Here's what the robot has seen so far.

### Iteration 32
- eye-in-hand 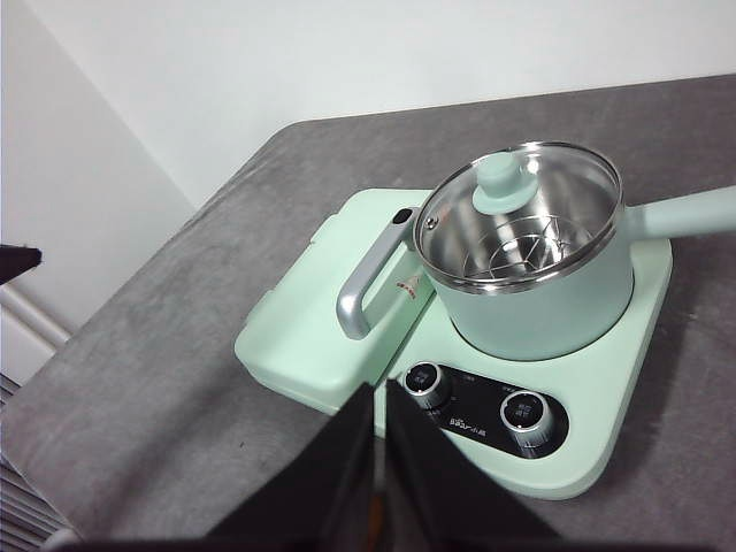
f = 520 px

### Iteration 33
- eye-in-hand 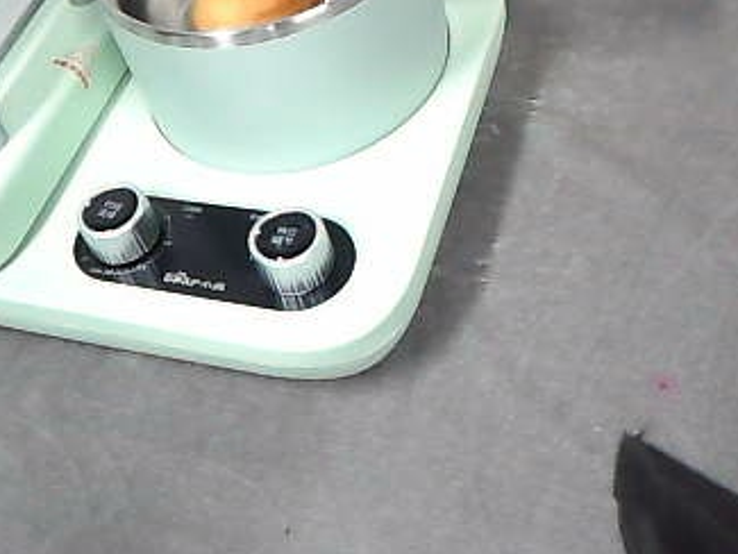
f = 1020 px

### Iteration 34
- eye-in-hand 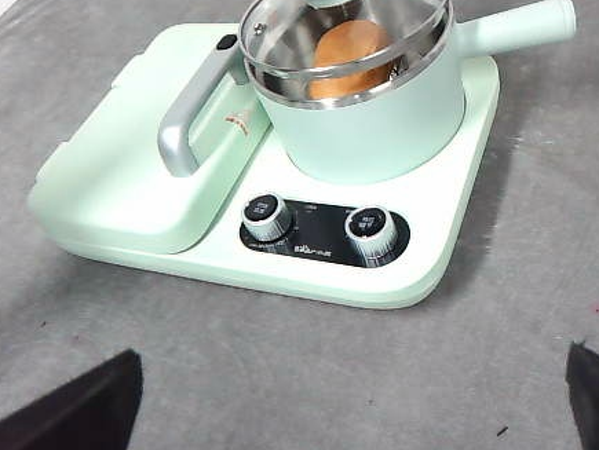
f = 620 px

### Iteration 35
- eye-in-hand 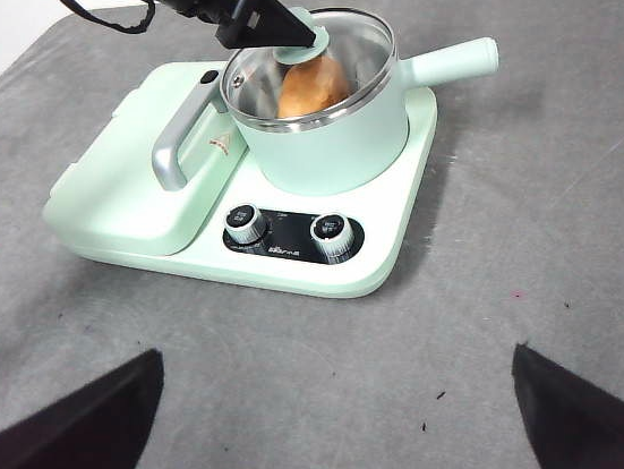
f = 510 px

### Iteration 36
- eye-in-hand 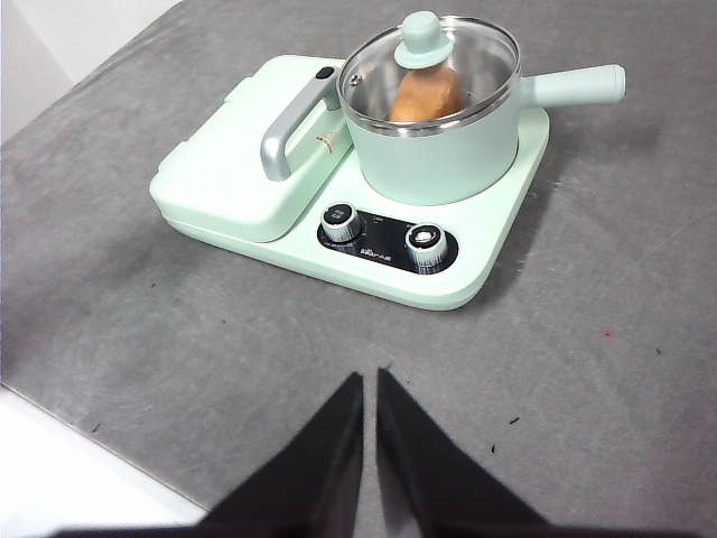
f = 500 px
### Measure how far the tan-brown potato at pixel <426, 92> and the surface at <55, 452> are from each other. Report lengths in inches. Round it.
18 inches.

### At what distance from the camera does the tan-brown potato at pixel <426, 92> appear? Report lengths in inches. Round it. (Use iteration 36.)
17 inches.

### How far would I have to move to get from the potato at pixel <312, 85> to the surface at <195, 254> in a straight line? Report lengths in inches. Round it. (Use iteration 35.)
7 inches.

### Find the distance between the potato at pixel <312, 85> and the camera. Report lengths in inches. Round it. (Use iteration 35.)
17 inches.

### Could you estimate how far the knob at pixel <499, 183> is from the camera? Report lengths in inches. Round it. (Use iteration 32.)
14 inches.

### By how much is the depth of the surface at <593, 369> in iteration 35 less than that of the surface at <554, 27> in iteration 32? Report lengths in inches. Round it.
13 inches.

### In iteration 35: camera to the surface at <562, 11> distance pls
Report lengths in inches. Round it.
25 inches.

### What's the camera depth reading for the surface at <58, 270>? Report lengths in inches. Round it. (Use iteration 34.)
24 inches.

